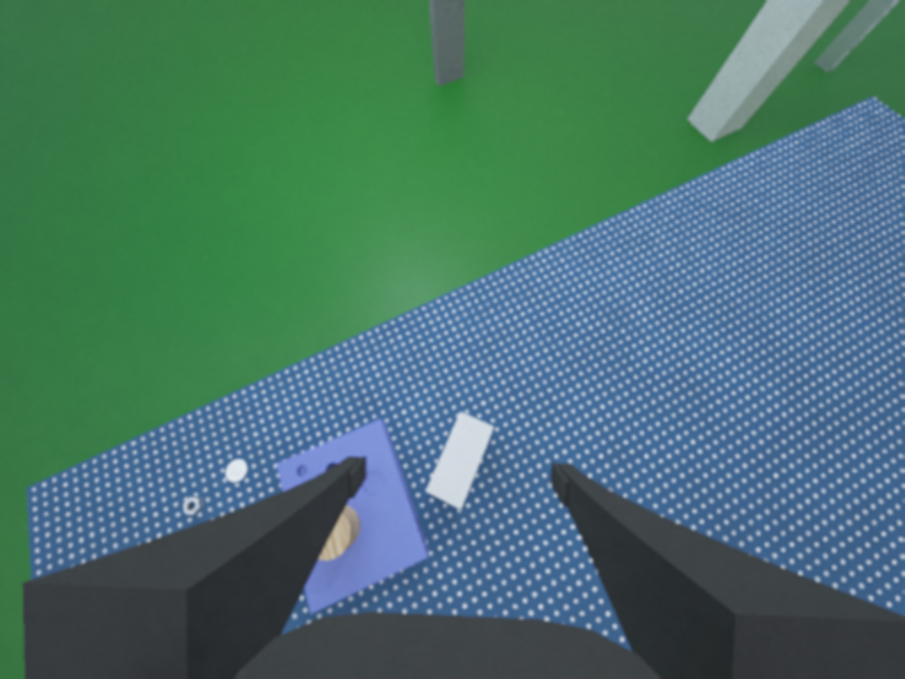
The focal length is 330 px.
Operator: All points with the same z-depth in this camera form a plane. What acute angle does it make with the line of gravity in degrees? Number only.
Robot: 71
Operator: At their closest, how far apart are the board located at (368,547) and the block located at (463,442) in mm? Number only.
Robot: 21
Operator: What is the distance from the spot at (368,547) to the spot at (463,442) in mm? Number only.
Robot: 120
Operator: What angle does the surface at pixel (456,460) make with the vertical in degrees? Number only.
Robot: 90
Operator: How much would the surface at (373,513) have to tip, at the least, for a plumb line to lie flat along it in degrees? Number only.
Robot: 90
